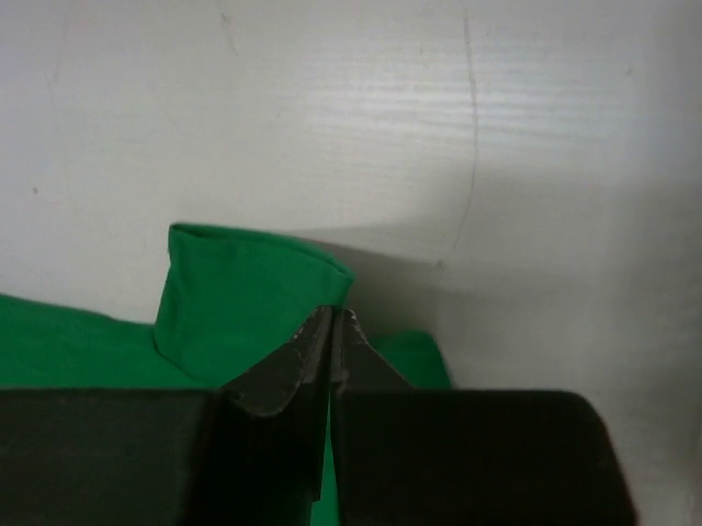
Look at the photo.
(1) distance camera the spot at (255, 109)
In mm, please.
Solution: 226
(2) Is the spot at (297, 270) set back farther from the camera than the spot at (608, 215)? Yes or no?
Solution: yes
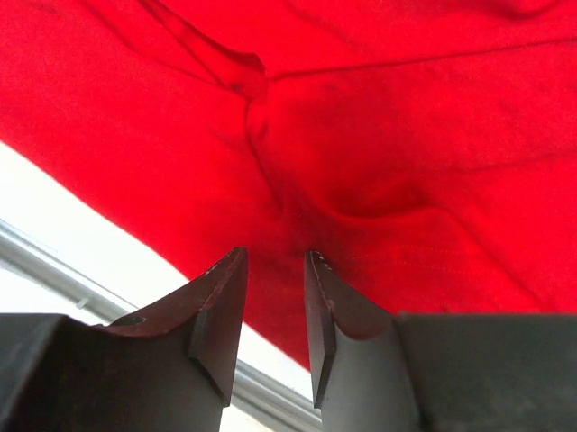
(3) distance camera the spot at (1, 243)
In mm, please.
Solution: 203
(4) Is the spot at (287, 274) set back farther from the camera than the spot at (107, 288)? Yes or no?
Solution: no
